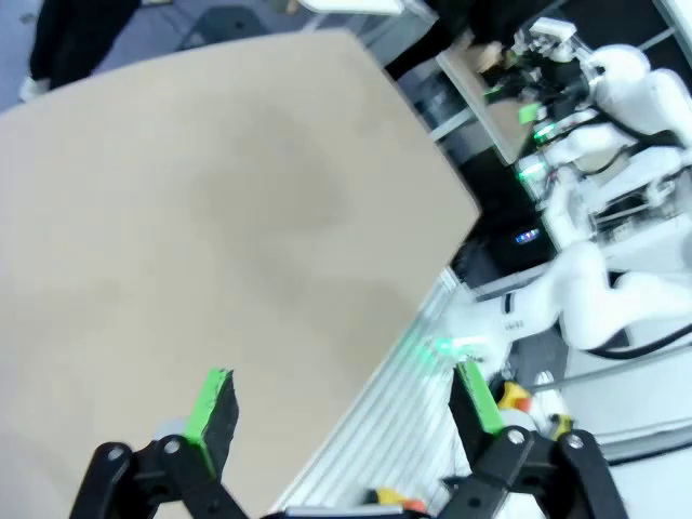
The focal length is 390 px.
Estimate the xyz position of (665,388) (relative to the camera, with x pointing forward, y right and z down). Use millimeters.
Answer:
(1759, 1991, 762)

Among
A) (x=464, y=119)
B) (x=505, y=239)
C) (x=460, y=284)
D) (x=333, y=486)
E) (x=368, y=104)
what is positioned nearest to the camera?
(x=333, y=486)

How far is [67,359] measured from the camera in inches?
12.46

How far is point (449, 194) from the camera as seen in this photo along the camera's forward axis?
35.43 inches

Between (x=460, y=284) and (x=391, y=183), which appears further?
(x=460, y=284)

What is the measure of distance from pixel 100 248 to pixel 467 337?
2.594 feet

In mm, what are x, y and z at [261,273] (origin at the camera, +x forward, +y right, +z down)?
(506, -110, 9)

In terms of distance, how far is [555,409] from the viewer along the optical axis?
1.097 meters

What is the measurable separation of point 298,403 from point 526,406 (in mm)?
721

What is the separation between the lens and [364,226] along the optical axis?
2.192ft

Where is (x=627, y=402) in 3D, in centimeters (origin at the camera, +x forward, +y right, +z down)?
(191.2, 178.6, 86.3)

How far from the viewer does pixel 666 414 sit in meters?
1.661

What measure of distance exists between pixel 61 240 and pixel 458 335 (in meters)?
0.832

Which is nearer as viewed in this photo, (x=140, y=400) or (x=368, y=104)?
(x=140, y=400)

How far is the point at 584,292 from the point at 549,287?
3.33 inches

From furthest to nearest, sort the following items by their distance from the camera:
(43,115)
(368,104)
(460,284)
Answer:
1. (460,284)
2. (368,104)
3. (43,115)

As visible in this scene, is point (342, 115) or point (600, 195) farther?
point (600, 195)

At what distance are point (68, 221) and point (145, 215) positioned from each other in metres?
0.096

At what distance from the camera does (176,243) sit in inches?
17.32

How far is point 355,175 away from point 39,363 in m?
0.575

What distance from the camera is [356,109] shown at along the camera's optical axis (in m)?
0.771

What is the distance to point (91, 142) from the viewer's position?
397 mm

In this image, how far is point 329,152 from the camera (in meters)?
0.670
